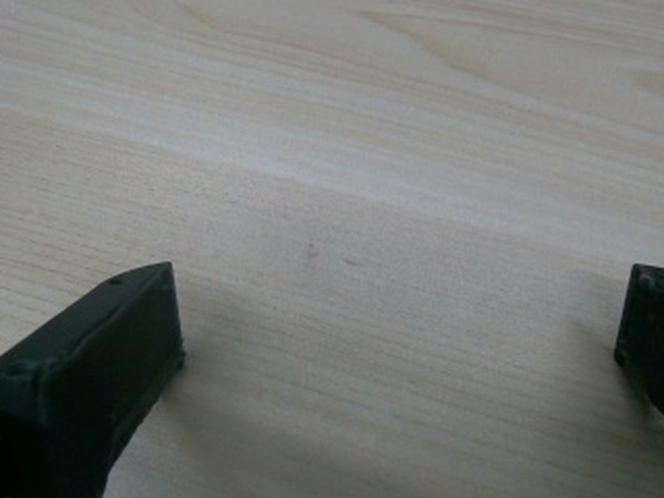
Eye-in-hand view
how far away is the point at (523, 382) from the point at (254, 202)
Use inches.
3 in
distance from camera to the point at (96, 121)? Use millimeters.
133 mm
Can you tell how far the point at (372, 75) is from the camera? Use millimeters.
137 mm
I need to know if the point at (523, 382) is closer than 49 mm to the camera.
no
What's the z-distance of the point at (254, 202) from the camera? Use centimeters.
12 cm
